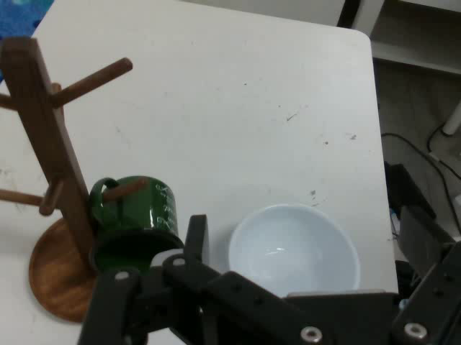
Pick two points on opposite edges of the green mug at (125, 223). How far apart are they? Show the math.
Physical size ≈ 7.7 cm
Edges: (97, 224), (177, 223)
Size in the image = √((177 - 97)² + (224 - 223)²) = 80 px
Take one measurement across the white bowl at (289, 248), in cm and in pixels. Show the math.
Physical size ≈ 14.5 cm
Edges: (228, 255), (352, 244)
Size in the image = √((352 - 228)² + (255 - 244)²) = 124 px
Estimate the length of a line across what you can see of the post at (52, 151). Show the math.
Physical size ≈ 2.7 cm
Edges: (37, 157), (71, 145)
Size in the image = √((71 - 37)² + (157 - 145)²) = 36 px
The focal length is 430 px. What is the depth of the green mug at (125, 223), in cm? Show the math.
Depth = focal length · physical size / size in the image = 430 · 7.7 / 80 = 41.4 cm
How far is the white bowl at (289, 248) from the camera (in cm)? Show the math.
Depth = focal length · physical size / size in the image = 430 · 14.5 / 124 = 50.3 cm
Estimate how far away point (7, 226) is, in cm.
53.0
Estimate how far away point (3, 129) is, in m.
0.615
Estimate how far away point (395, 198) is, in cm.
137.4
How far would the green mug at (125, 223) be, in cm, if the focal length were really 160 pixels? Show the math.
Depth = focal length · physical size / size in the image = 160 · 7.7 / 80 = 15.4 cm
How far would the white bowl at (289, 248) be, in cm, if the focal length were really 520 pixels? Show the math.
Depth = focal length · physical size / size in the image = 520 · 14.5 / 124 = 60.8 cm
